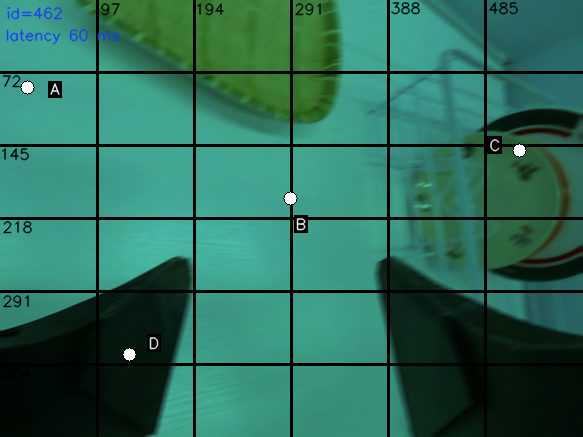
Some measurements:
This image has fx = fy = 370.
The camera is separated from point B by 13 inches.
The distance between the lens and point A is 9 inches.
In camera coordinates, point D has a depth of 4 inches.
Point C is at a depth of 15 inches.
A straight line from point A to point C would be 17 inches long.
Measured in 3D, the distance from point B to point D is 10 inches.
